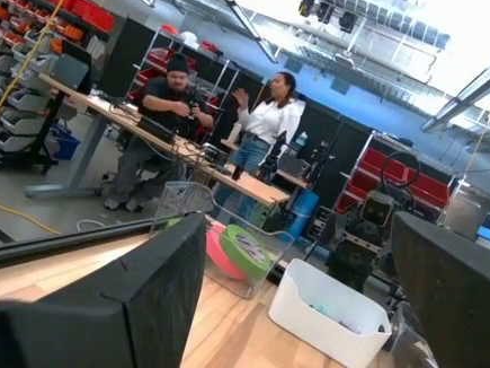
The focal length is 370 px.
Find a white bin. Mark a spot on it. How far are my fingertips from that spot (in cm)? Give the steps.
Where the fingertips would meet: pixel (302, 232), depth ≈ 11.0 cm
White bin: pixel (309, 288), depth ≈ 71.4 cm
Ahead = object depth − fingertip depth = 71.4 − 11.0 = 60.4 cm
Right of the fingertips ≈ 6.9 cm
Down from the fingertips ≈ 21.5 cm
Total distance = √(ahead² + right² + down²) = √(60.4² + 6.9² + 21.5²) = 64.5 cm
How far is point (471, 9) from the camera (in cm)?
342.9
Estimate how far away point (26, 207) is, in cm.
234.5
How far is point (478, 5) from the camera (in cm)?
332.6
